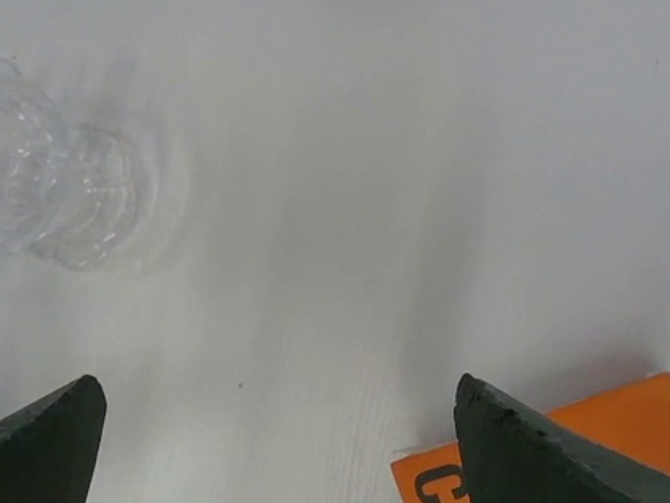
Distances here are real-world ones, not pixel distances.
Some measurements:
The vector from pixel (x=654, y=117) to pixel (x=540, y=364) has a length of 14 centimetres.
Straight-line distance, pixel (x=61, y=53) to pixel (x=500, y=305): 34 centimetres.
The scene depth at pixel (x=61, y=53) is 44 centimetres.
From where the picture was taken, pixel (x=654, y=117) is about 34 centimetres away.
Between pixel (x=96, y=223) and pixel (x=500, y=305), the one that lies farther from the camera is pixel (x=96, y=223).
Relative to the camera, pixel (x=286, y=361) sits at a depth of 37 centimetres.
